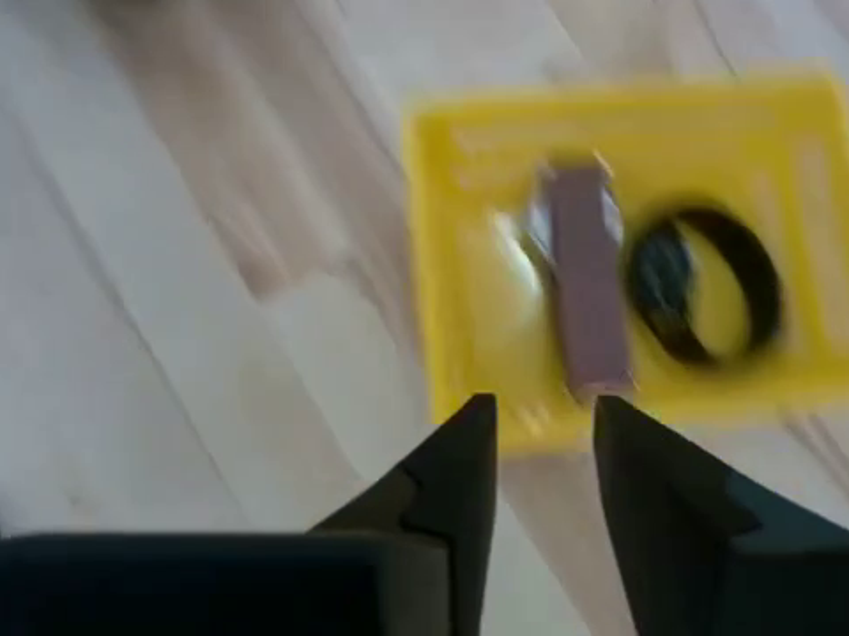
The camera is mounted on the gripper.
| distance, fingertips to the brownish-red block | 115 mm |
